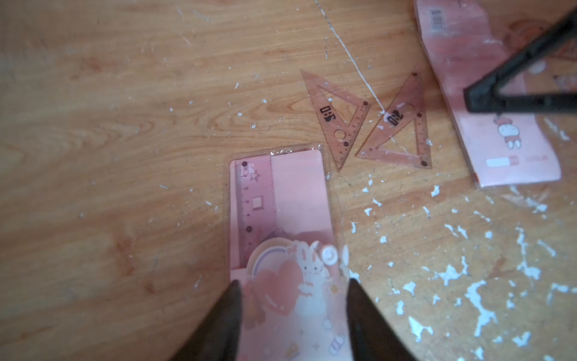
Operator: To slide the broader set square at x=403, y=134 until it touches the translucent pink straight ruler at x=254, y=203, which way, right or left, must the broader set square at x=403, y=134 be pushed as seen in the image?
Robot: left
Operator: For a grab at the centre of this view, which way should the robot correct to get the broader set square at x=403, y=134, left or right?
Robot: right
